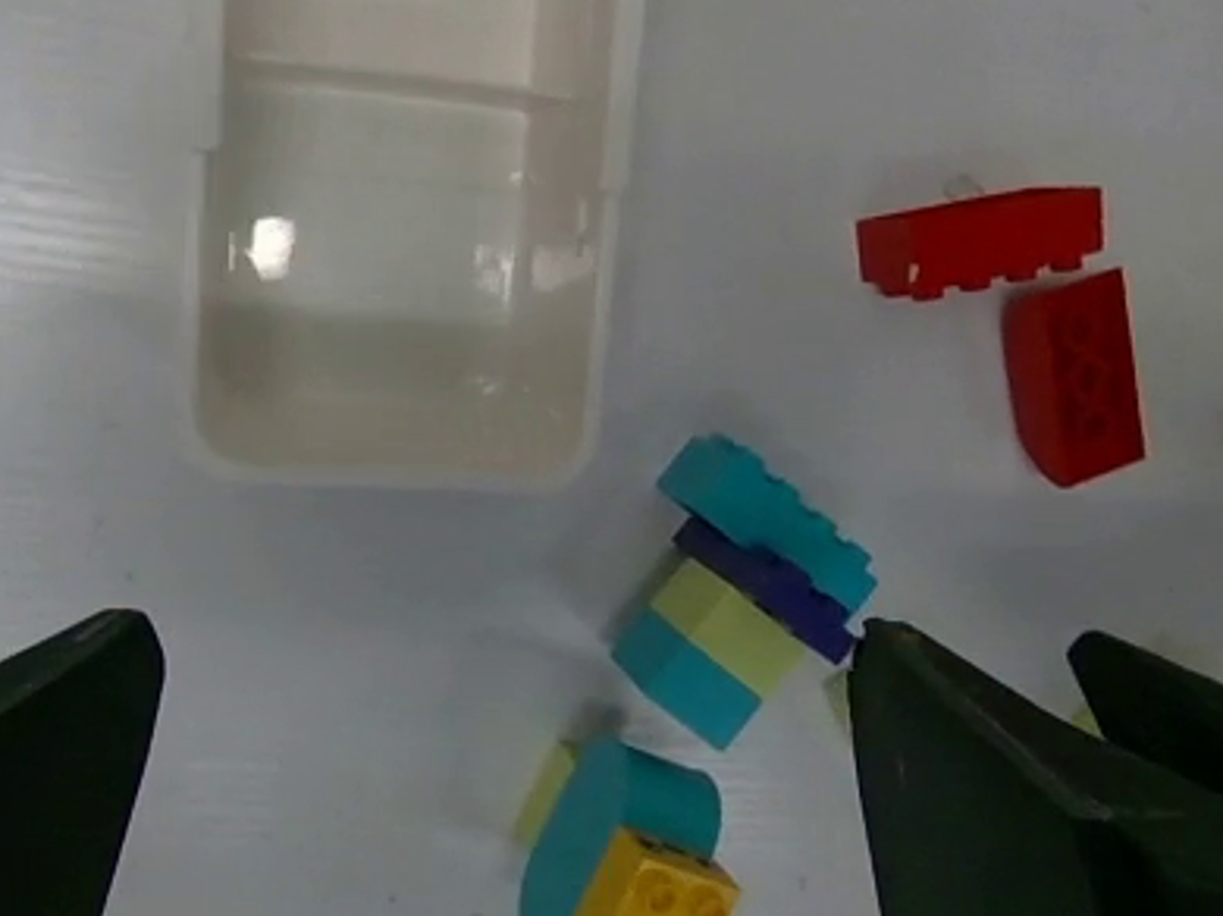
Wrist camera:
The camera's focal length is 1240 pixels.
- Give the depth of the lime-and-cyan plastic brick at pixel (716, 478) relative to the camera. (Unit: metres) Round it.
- Roughly 0.35 metres
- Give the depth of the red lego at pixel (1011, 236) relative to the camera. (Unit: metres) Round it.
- Roughly 0.35 metres
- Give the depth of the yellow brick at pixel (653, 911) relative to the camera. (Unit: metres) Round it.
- Roughly 0.31 metres
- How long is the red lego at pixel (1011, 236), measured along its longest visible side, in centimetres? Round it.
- Roughly 7 centimetres
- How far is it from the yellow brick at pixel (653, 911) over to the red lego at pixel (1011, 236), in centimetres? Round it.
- Roughly 21 centimetres
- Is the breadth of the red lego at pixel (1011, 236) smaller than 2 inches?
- Yes
